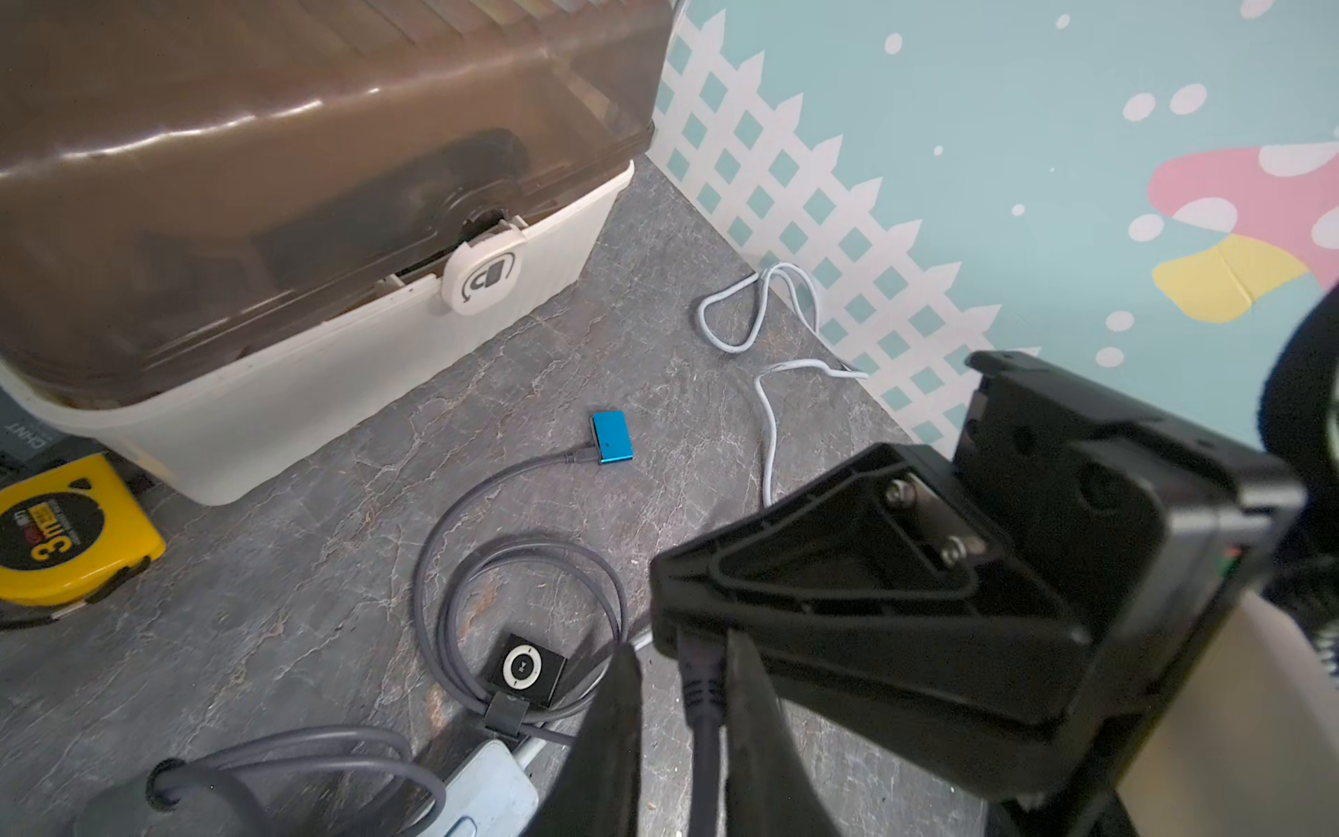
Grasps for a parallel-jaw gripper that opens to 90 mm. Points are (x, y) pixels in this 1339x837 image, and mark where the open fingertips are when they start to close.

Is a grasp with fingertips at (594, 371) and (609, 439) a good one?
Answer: No

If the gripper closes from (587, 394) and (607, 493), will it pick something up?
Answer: Yes

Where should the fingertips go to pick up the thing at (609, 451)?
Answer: [[595, 406], [608, 479]]

